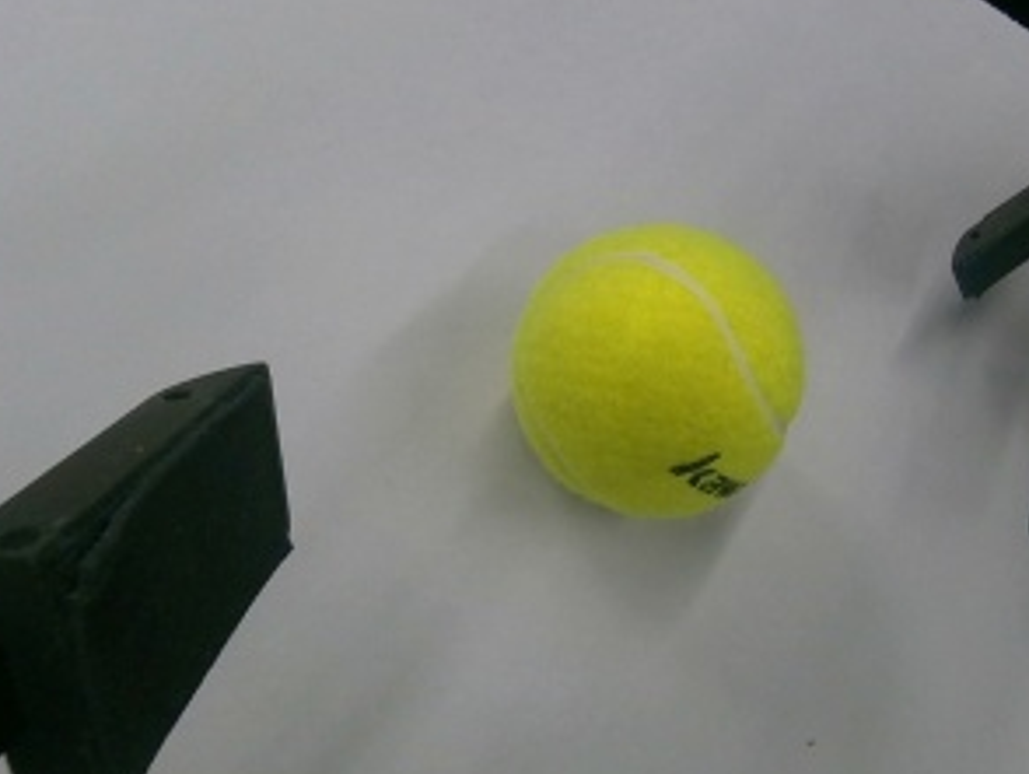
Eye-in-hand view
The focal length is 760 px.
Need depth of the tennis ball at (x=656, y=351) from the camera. 14.6 cm or so.
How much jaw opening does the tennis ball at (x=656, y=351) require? About 6.0 cm.
